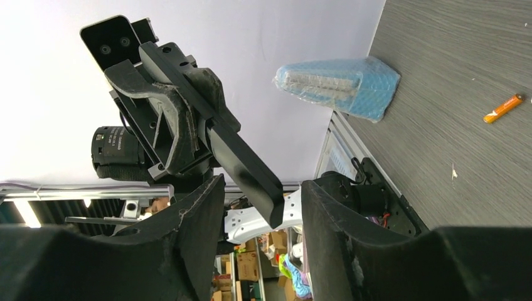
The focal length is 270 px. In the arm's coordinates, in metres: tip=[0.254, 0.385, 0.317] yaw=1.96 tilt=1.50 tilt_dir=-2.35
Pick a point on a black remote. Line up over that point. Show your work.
Black remote: pixel (241, 158)
Spot straight below the gripper: (261, 181)
Error right in the image ≈ 0.015 m, ignoring height (the point only appears left of the landing spot because of the viewpoint)
Error up in the image ≈ 0.009 m
Image right, in the arm's axes = (cos(yaw), sin(yaw)) = (cos(1.96), sin(1.96)) = (-0.379, 0.925)
Image up, in the arm's axes = (-sin(yaw), cos(yaw)) = (-0.925, -0.379)
Move = error right × image right + error up × image up = 0.015 × (-0.379, 0.925) + 0.009 × (-0.925, -0.379) = (-0.014, 0.010) m
New position = tip + move = (0.254, 0.385) + (-0.014, 0.010) = (0.240, 0.395) m
Distance to move = √((-0.014)² + 0.010²) = 0.017 m
Already lined up (within 0.02 m)? 0.017 < 0.02, so yes
